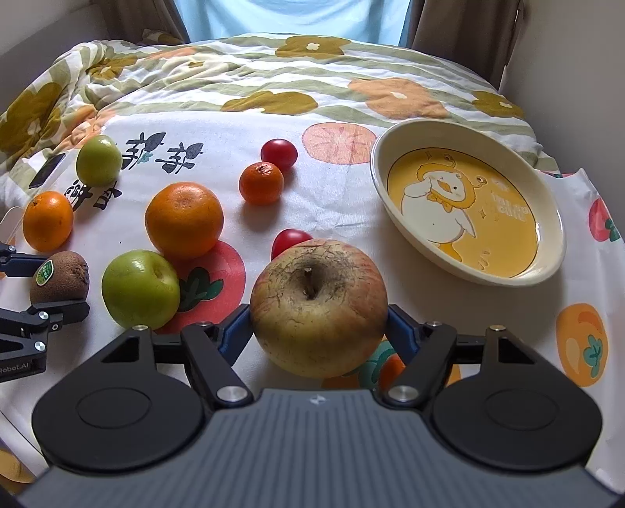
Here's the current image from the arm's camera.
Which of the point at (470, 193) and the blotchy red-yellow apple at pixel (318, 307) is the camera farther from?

the point at (470, 193)

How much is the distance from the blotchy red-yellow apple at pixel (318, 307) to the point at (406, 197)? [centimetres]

16.4 cm

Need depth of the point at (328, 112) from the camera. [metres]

0.631 m

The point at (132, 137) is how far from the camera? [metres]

0.303 m

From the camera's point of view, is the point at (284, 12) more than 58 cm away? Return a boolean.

true

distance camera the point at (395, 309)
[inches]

4.8 in

